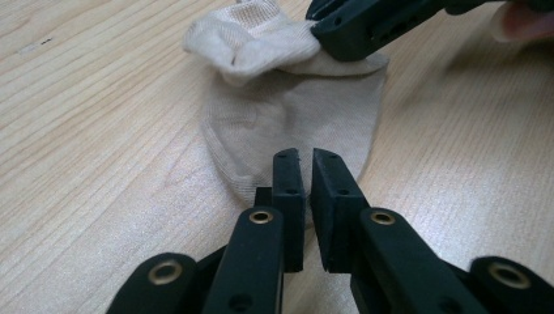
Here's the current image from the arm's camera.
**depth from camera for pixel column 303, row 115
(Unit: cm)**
11.9 centimetres

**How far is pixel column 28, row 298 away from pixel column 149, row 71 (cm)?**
10.4 centimetres

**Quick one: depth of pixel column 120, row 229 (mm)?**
106 millimetres

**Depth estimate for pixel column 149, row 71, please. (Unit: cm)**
14.1 centimetres

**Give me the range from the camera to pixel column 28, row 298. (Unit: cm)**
9.5 centimetres

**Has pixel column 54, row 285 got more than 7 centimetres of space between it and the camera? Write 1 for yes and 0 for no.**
1

